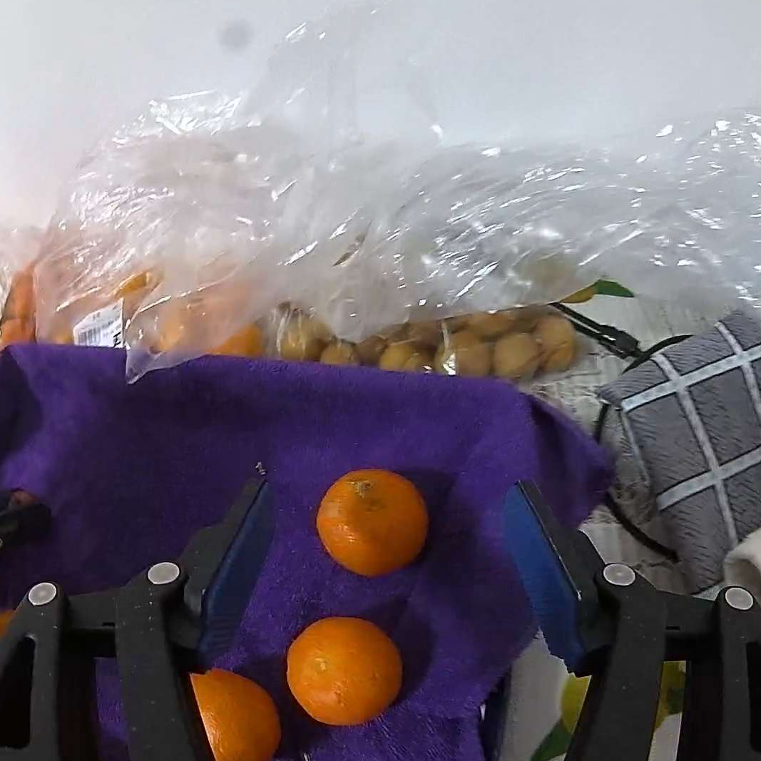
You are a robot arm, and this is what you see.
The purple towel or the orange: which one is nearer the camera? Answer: orange
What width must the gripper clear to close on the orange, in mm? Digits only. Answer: 41
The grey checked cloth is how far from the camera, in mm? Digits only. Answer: 145
